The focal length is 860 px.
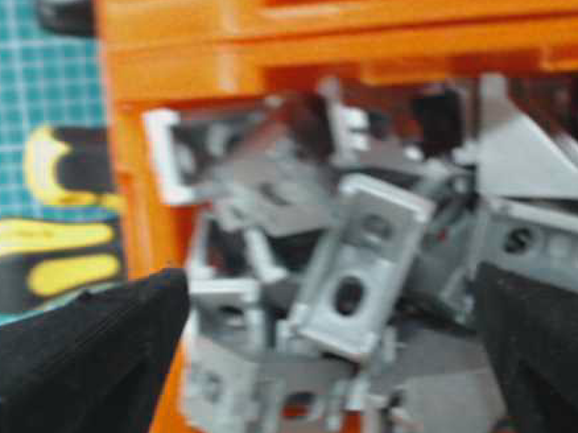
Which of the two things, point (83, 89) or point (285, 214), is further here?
point (83, 89)

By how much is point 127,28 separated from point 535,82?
9.6 cm

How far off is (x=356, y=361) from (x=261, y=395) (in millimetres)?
23

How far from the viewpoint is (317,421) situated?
0.629 ft

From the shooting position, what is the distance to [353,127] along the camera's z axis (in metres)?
0.176

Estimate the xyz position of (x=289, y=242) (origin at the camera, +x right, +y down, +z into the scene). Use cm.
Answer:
(0.0, 0.6, 19.5)

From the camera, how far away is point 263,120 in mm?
187

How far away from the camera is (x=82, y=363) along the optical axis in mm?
106

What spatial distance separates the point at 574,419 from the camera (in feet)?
0.404

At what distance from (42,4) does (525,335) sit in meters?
0.187

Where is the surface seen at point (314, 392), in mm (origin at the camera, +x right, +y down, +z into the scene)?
(6, 40, 192)

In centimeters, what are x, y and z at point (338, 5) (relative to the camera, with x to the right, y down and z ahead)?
(0.9, -3.9, 15.9)

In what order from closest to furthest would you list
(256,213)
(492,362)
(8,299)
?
(492,362)
(256,213)
(8,299)

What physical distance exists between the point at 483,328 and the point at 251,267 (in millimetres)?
71

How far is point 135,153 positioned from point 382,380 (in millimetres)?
75

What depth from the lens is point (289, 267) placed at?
0.196 meters

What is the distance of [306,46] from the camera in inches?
6.35

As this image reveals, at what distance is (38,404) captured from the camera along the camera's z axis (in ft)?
0.305

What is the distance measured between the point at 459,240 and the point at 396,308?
23mm

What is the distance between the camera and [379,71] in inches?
6.63

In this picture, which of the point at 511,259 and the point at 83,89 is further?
the point at 83,89

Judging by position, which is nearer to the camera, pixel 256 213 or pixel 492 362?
pixel 492 362

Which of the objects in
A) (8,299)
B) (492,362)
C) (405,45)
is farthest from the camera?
(8,299)
